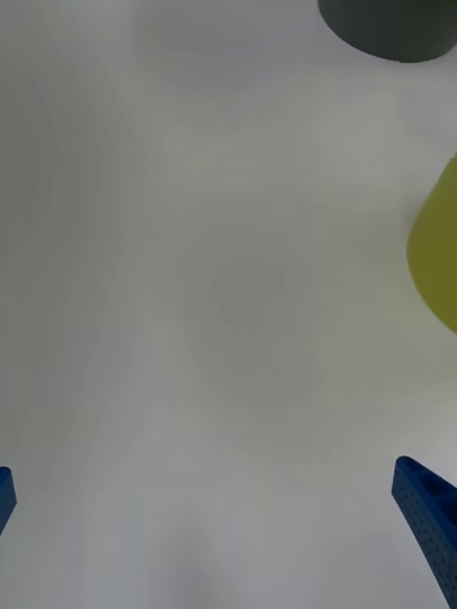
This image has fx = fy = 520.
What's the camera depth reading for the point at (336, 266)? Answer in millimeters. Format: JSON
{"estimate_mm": 419}
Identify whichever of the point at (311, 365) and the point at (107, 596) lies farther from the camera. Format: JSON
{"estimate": "point at (311, 365)"}
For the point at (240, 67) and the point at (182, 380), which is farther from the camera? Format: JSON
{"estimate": "point at (240, 67)"}
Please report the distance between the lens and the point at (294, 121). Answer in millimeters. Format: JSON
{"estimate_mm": 485}
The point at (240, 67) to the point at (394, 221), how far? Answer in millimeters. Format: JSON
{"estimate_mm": 216}
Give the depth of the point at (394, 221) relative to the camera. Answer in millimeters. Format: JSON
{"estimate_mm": 445}
